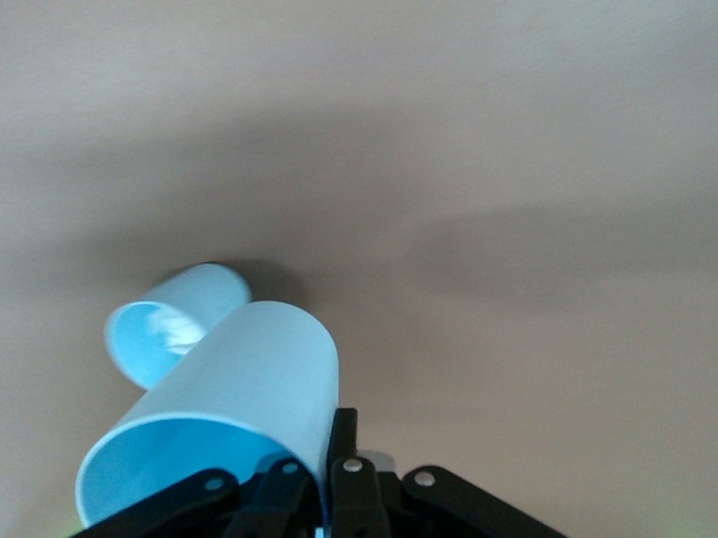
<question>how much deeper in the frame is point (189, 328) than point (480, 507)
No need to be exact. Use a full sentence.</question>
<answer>The camera's distance to point (189, 328) is greater than its distance to point (480, 507) by 183 mm.</answer>
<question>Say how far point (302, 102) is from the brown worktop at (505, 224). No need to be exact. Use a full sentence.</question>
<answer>The real-world distance between point (302, 102) and the brown worktop at (505, 224) is approximately 156 mm.</answer>
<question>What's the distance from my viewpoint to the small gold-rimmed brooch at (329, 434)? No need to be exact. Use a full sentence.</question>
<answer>I can't answer that: there isn't a small gold-rimmed brooch in the photo.</answer>
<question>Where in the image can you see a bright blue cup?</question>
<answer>(226, 420)</answer>
